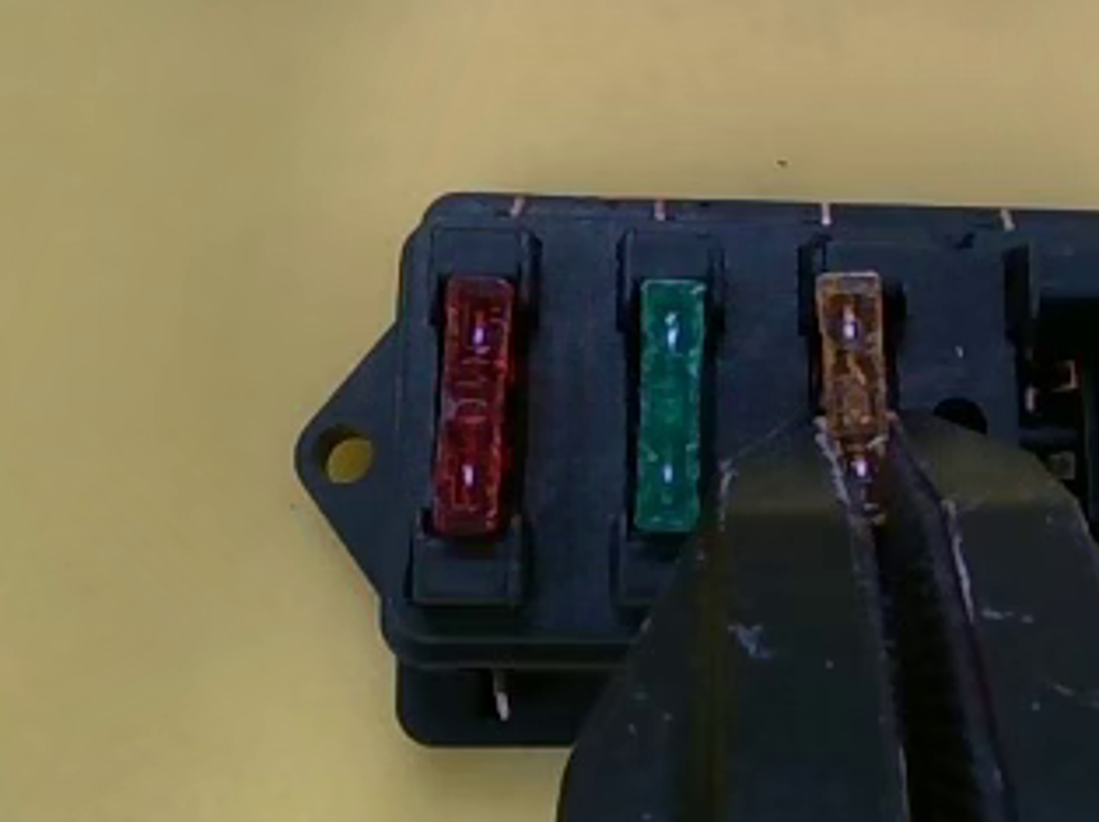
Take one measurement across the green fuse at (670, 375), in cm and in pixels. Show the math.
Real span ≈ 2.1 cm
Edge pixels: (665, 534), (673, 282)
Apparent span = √((673 - 665)² + (534 - 282)²) = 252 px
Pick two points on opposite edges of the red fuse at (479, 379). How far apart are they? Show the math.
Real span ≈ 2.1 cm
Edge pixels: (467, 535), (487, 277)
Apparent span = √((487 - 467)² + (535 - 277)²) = 259 px
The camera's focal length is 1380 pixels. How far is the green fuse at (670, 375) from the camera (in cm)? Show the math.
Depth = focal length × real span / apparent span = 1380 × 2.1 / 252 = 11.5 cm
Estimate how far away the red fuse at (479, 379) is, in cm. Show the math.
Depth = focal length × real span / apparent span = 1380 × 2.1 / 259 = 11.2 cm
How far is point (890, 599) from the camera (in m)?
0.084
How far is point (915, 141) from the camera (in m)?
0.151
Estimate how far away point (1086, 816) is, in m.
0.060
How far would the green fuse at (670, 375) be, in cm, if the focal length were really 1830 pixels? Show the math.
Depth = focal length × real span / apparent span = 1830 × 2.1 / 252 = 15.2 cm
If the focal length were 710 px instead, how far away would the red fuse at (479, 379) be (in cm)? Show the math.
Depth = focal length × real span / apparent span = 710 × 2.1 / 259 = 5.8 cm
